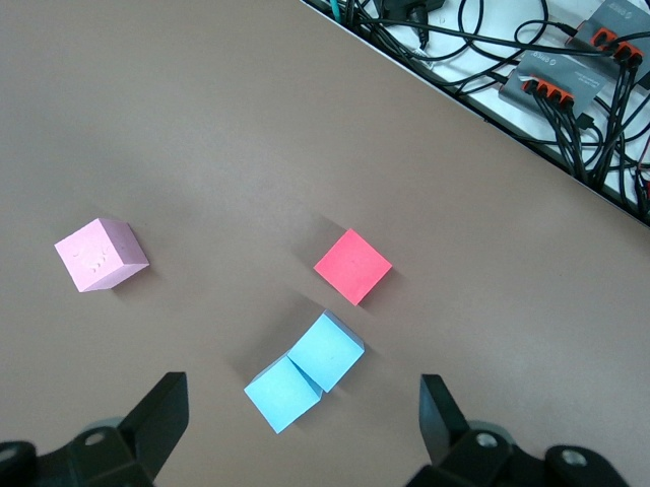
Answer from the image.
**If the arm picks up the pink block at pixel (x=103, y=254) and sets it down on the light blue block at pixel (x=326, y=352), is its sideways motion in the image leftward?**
no

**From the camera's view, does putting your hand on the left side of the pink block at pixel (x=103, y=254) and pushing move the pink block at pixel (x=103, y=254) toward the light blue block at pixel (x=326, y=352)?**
yes

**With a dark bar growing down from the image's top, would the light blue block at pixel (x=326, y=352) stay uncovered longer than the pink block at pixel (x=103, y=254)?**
yes

